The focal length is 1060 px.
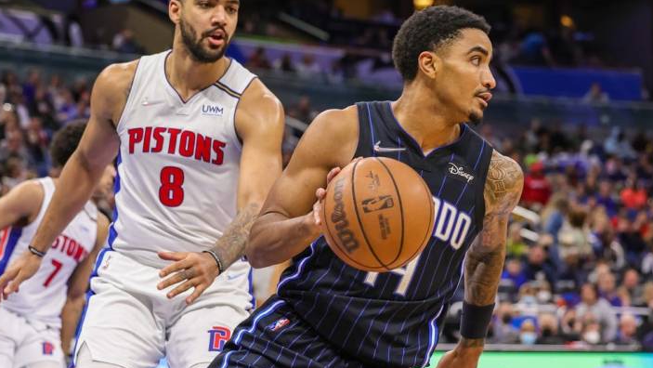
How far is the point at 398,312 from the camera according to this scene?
3.69 m

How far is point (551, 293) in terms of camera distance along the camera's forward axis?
13380mm

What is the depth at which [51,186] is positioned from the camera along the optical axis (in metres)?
6.04

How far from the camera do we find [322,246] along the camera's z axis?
12.2 ft

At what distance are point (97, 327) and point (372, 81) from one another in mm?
19898

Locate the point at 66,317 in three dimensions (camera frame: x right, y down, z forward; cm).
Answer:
(-160, 82, 652)

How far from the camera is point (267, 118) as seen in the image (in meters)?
4.59

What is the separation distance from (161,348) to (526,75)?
24.1 metres

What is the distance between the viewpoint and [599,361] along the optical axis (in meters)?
8.33

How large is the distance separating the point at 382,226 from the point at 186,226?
4.90 ft

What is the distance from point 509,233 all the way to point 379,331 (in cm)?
1134

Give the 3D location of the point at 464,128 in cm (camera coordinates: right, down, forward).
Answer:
(52, -21, 400)

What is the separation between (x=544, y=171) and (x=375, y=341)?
56.0ft

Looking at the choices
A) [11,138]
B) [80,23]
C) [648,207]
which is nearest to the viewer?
[11,138]

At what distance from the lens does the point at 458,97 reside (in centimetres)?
380

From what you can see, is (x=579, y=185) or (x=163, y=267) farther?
(x=579, y=185)

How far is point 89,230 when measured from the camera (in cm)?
635

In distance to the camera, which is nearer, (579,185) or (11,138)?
(11,138)

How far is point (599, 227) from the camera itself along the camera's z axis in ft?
53.2

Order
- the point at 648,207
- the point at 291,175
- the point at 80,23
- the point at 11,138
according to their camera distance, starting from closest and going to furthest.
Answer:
1. the point at 291,175
2. the point at 11,138
3. the point at 648,207
4. the point at 80,23

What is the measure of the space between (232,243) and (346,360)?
30.1 inches

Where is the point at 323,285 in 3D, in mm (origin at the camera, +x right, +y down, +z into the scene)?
(-10, 355, 3694)

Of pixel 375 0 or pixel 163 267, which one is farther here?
pixel 375 0
